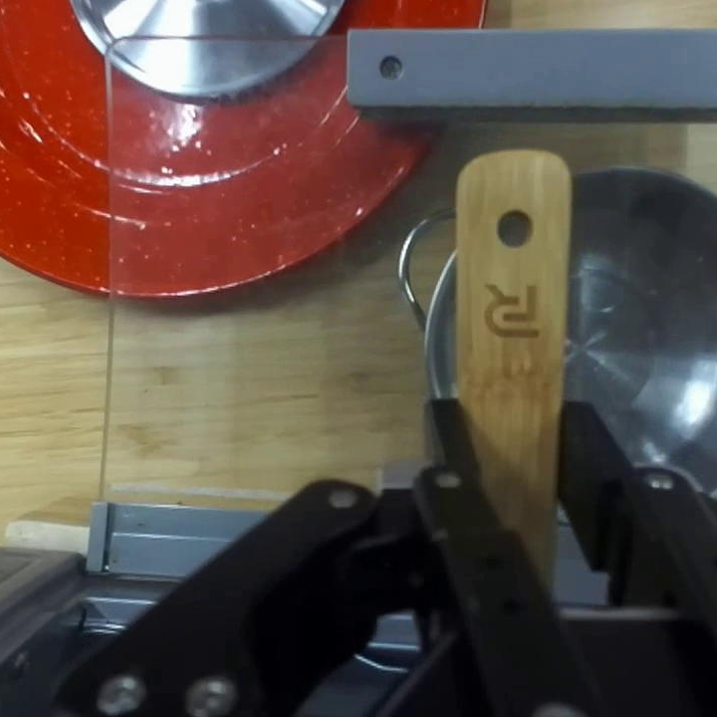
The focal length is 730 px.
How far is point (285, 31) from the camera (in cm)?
29.5
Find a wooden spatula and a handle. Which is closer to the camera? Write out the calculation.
Wooden spatula: pixel (515, 182), depth ≈ 15.5 cm
Handle: pixel (404, 262), depth ≈ 26.1 cm
Depths: 15.5 < 26.1
Closer to the camera: wooden spatula
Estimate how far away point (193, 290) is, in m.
0.280
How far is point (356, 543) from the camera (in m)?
0.113
